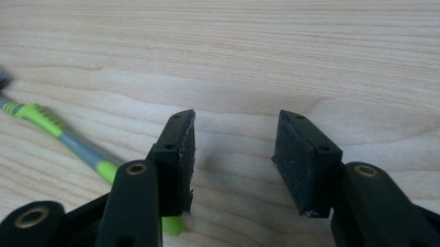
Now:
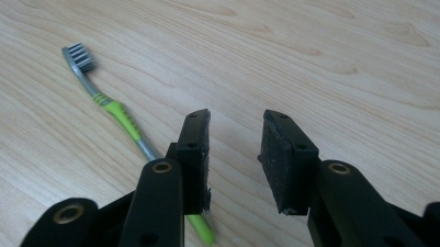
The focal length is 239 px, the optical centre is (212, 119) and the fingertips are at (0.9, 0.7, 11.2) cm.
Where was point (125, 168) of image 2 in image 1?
[57, 177]
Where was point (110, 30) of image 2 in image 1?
[22, 39]
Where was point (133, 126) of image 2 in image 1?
[52, 122]
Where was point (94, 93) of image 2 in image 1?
[4, 104]
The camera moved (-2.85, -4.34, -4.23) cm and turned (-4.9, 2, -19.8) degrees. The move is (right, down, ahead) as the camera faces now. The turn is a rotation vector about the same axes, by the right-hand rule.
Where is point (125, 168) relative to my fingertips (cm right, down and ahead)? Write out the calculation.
Same point in image 1: (57, 177)
Lens distortion: small
With the camera's turn undone = (57, 177) rotated by (4.9, -2, 19.8) degrees = (39, 99)
Shift in x = 39 - 125 = -86 px
Pixels from centre = 39 - 212 = -173 px
Depth = (focal length · move right - pixels from centre · move ahead) / shift = (239 · (-2.85) - (-173) · (-4.23)) / (-86) = (-681.15 - 731.79) / (-86) = -1412.94 / (-86) = 16.4 cm
Right of the camera = (x - centre x) · depth / focal length = (125 - 212) · 16.4 / 239 = -6.0 cm
Down from the camera = (y - centre y) · depth / focal length = (168 - 119) · 16.4 / 239 = 3.4 cm
From the fingertips = (right, down, depth) - fingertips = (-6.0, 3.4, 16.4) - (0.9, 0.7, 11.2) = (-6.9, 2.7, 5.2) cm
Between the fingers? no
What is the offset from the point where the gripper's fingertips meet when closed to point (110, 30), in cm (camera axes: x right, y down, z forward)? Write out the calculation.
Same point in image 1: (22, 39)
Lens distortion: small
With the camera's turn undone = (22, 39) rotated by (4.9, -2, 19.8) degrees = (44, -53)
Shift in y = -53 - 30 = -83 px
Pixels from centre = -53 - 119 = -172 px
Depth = (focal length · move down - pixels from centre · move ahead) / shift = (239 · (-4.34) - (-172) · (-4.23)) / (-83) = (-1037.26 - 727.56) / (-83) = -1764.82 / (-83) = 21.3 cm
Right of the camera = (x - centre x) · depth / focal length = (110 - 212) · 21.3 / 239 = -9.1 cm
Down from the camera = (y - centre y) · depth / focal length = (30 - 119) · 21.3 / 239 = -7.9 cm
From the fingertips = (right, down, depth) - fingertips = (-9.1, -7.9, 21.3) - (0.9, 0.7, 11.2) = (-10.0, -8.6, 10.1) cm
Between the fingers? no
